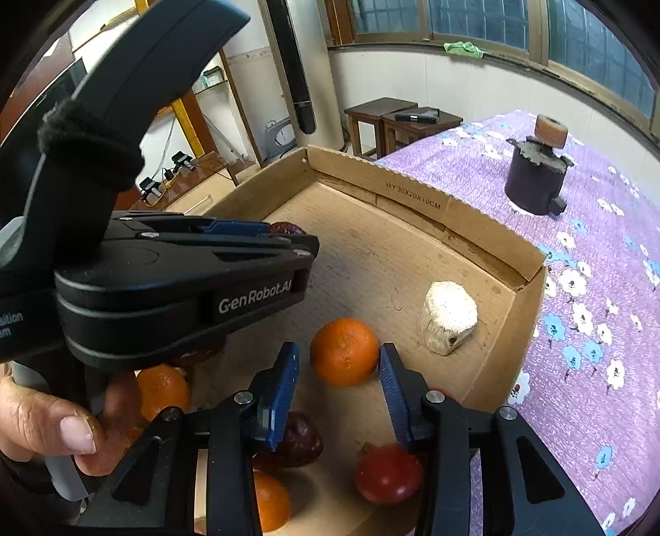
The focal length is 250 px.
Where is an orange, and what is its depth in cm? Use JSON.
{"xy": [344, 351], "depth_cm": 11.0}
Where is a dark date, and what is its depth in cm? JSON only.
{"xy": [298, 439], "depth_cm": 9.1}
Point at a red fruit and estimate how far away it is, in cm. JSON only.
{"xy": [390, 474], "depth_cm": 7.7}
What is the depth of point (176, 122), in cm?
120.4
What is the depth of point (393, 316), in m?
0.143
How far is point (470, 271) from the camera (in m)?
0.153
